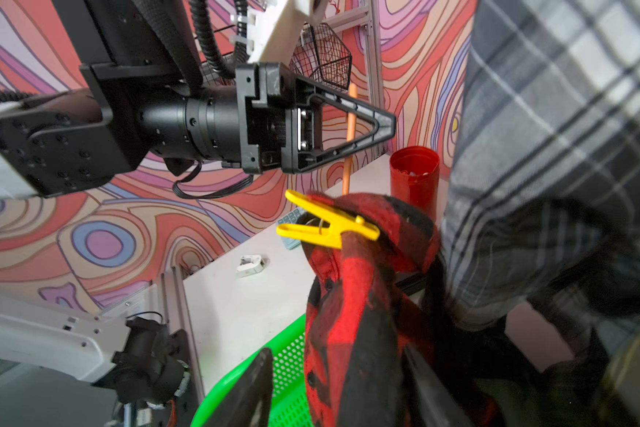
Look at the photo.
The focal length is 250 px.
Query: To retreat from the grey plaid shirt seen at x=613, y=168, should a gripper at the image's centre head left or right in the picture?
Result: left
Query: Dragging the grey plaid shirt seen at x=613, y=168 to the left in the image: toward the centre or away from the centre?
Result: toward the centre
